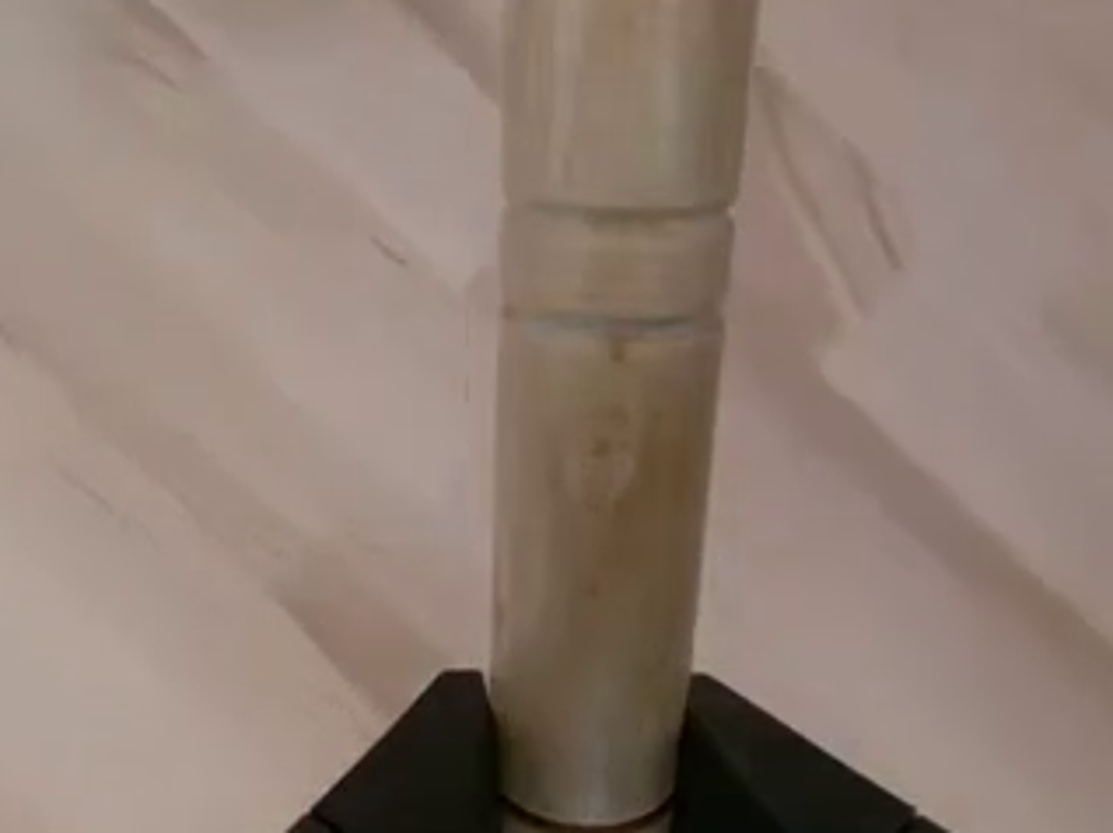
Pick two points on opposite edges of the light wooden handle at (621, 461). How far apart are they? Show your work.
True size ~ 1.5 cm
Edge pixels: (499, 455), (709, 466)
Size in the image = sqrt((709 - 499)**2 + (466 - 455)**2) = 210 px
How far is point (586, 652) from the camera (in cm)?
8.7
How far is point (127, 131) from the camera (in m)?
0.297
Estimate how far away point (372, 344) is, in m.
0.295
